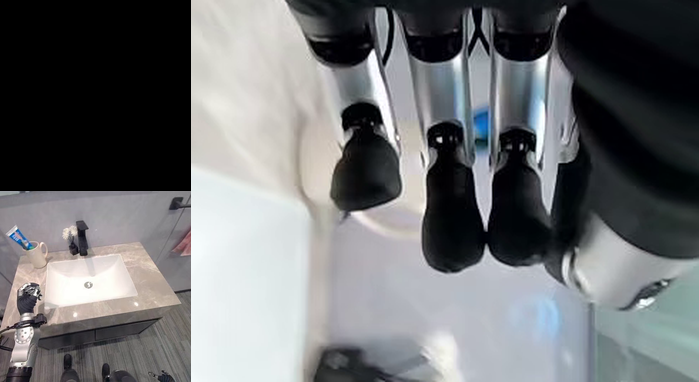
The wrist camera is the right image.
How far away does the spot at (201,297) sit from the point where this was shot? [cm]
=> 29
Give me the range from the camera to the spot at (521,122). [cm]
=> 14
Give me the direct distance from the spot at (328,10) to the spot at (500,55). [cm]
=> 5
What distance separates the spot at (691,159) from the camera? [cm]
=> 6
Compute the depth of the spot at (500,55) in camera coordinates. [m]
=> 0.12
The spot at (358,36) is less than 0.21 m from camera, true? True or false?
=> true
